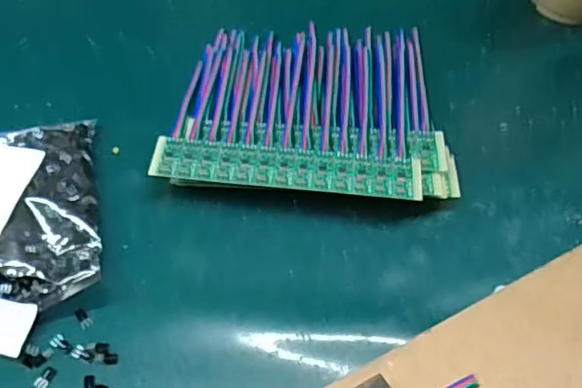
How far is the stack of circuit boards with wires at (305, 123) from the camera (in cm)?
40.6
